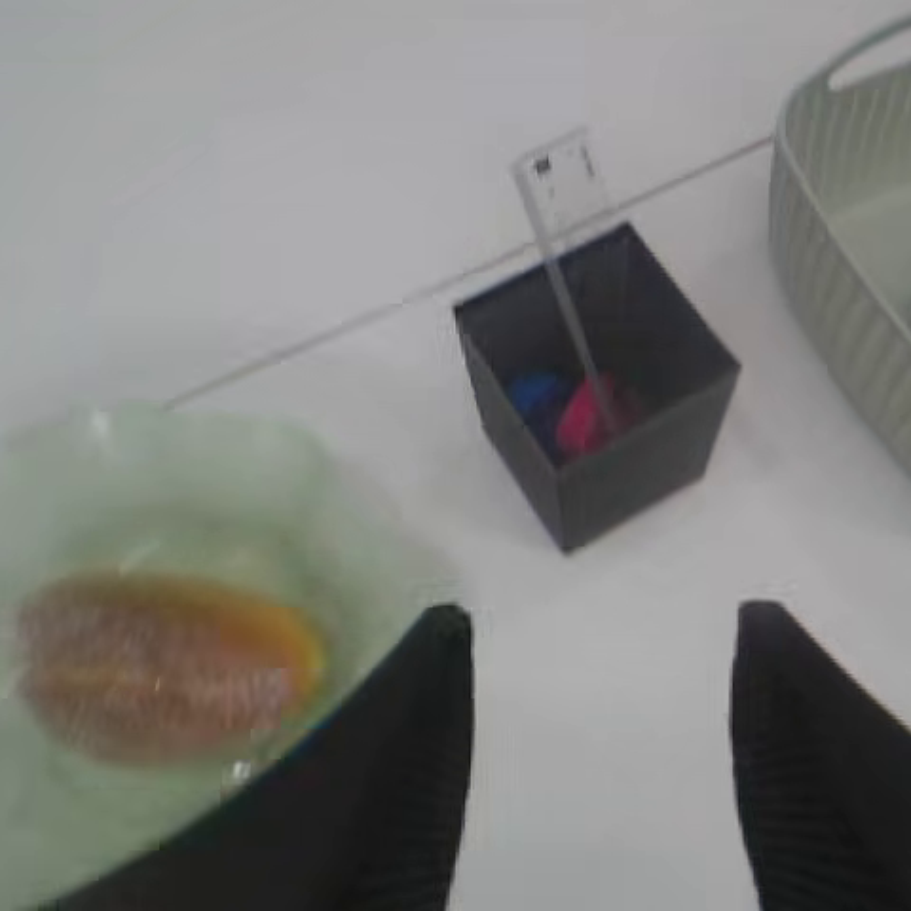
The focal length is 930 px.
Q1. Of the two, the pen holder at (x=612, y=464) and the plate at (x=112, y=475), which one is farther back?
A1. plate

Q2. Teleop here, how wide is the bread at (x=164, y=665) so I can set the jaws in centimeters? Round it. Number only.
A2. 6

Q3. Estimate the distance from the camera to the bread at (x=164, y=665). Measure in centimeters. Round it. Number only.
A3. 31

